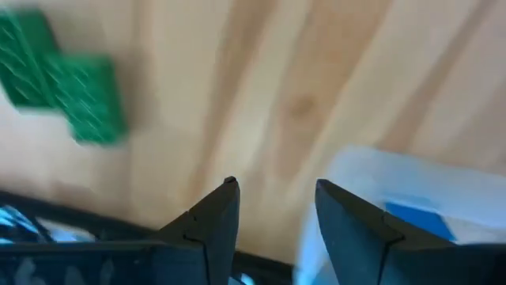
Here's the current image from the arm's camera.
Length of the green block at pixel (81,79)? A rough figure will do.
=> 0.06 meters
